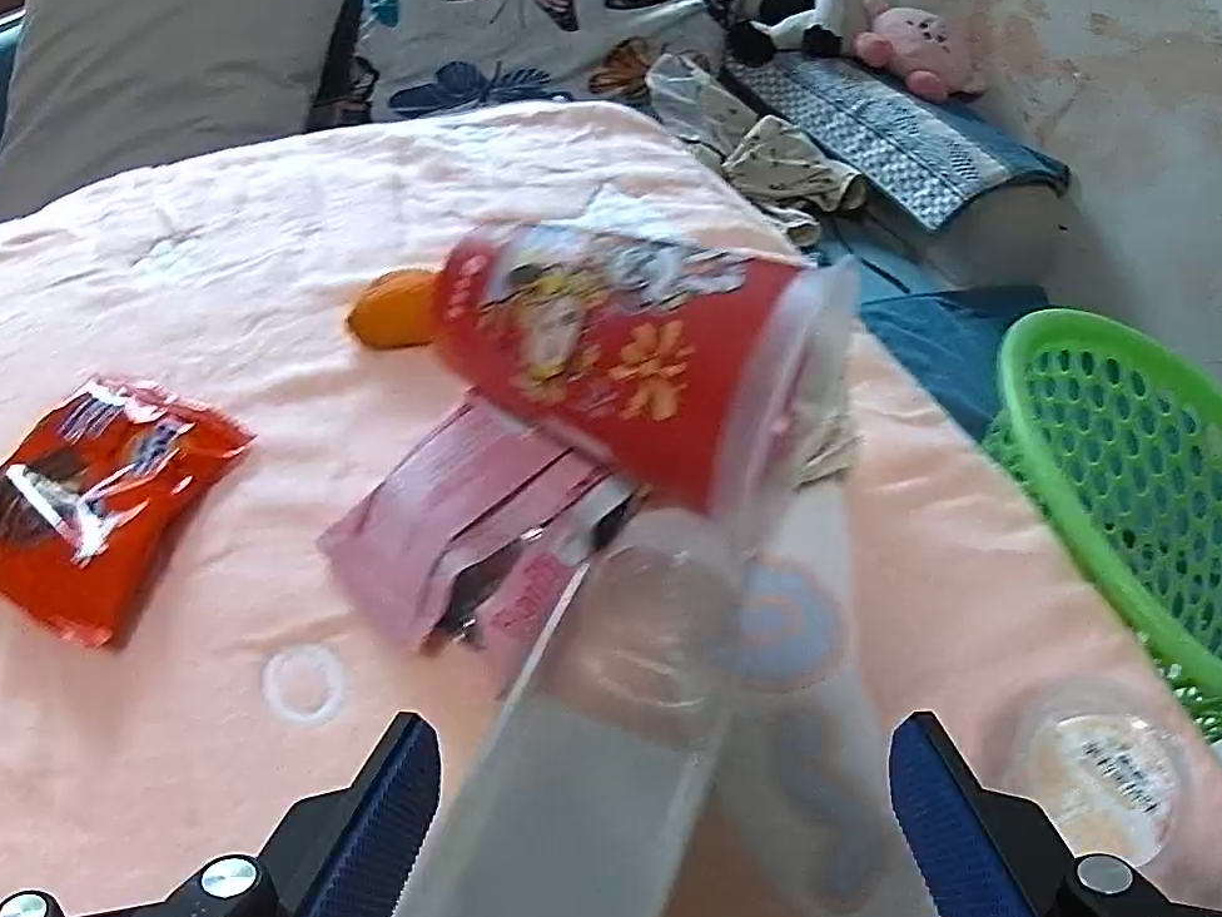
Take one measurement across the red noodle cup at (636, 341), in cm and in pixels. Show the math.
True size: about 6.3 cm
Endpoints: (579, 446), (688, 246)
Apparent size = sqrt((688 - 579)^2 + (446 - 246)^2) = 228 px
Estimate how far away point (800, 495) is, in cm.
28.6
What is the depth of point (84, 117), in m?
0.71
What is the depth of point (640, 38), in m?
1.02
